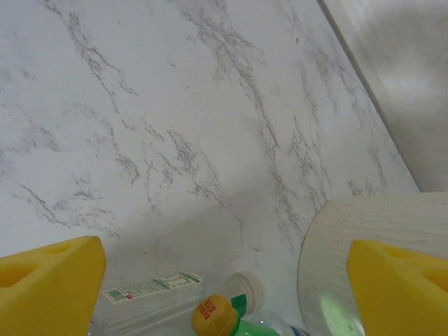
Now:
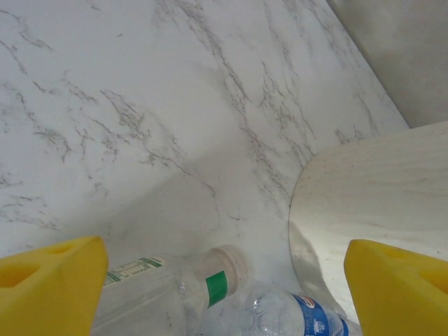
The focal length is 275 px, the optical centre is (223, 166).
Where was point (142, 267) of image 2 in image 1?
[184, 280]
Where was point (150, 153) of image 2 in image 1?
[196, 185]
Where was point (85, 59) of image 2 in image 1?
[159, 105]
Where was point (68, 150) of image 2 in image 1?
[137, 175]
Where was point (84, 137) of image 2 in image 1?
[150, 166]
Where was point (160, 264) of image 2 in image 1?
[198, 280]
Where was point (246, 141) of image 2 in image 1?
[272, 183]
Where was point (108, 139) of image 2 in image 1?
[166, 170]
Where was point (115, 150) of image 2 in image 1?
[171, 180]
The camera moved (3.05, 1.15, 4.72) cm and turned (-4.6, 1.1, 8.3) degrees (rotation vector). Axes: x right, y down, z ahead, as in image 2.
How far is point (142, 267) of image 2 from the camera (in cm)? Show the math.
Match in image 1: (184, 280)
Lens distortion: small
Without the rotation = (184, 280) rotated by (4.6, -1.1, -8.3) degrees = (195, 260)
Shift in x = 195 − 142 = 53 px
Pixels from centre = 195 − 223 = -28 px
Depth = (focal length × move right − pixels from centre × move ahead) / shift = (275 × 3.05 − (-28) × 4.72) / 53 = (838.75 − (-132.16)) / 53 = 970.91 / 53 = 18.3 cm
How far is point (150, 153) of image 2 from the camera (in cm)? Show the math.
Match in image 1: (196, 185)
Lens distortion: small
Without the rotation = (196, 185) rotated by (4.6, -1.1, -8.3) degrees = (192, 167)
Shift in x = 192 − 150 = 42 px
Pixels from centre = 192 − 223 = -31 px
Depth = (focal length × move right − pixels from centre × move ahead) / shift = (275 × 3.05 − (-31) × 4.72) / 42 = (838.75 − (-146.32)) / 42 = 985.07 / 42 = 23.5 cm
